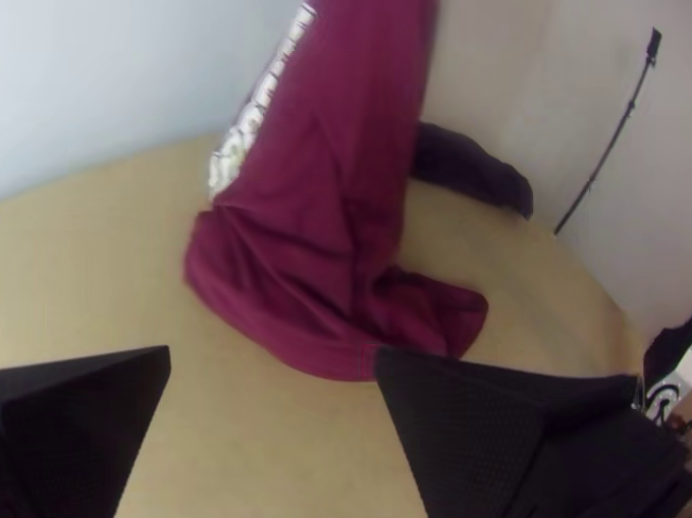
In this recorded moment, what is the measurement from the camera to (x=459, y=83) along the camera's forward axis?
103.4cm

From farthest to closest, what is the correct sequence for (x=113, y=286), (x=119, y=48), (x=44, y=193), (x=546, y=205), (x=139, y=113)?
(x=546, y=205) → (x=139, y=113) → (x=119, y=48) → (x=44, y=193) → (x=113, y=286)

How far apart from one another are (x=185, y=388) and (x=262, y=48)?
0.572 meters

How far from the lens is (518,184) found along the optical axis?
0.542 metres

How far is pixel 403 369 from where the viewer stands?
0.095 metres

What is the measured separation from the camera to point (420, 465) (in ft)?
0.274

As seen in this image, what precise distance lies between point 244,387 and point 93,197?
294mm

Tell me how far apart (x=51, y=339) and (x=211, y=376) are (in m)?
0.148

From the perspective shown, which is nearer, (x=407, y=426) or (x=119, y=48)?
(x=407, y=426)

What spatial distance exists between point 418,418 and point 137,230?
34.3 centimetres

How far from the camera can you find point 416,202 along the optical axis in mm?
501

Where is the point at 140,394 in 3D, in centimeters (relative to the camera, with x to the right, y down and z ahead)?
(-5.3, 3.6, 7.6)

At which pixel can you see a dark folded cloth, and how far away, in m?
[471, 171], 0.536 m

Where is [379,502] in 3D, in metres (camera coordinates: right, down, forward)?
(0.035, 0.181, 0.219)

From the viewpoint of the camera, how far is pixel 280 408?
24.9 cm

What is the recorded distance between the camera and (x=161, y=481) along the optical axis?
18.0 centimetres

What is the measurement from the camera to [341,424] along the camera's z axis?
10.02 inches

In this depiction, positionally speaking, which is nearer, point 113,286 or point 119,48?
point 113,286
